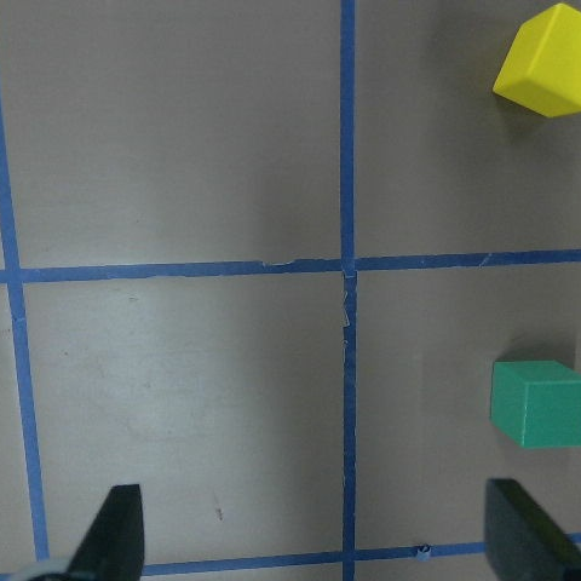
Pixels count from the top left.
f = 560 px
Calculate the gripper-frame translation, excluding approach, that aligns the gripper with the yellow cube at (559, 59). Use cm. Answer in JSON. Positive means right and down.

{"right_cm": 16.9, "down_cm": -18.0}

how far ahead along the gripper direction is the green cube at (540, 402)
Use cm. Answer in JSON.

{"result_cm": 22.8}

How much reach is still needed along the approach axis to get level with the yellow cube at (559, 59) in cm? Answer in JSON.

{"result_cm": 21.2}

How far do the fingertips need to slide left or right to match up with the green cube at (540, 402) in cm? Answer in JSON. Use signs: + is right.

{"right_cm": 17.7}

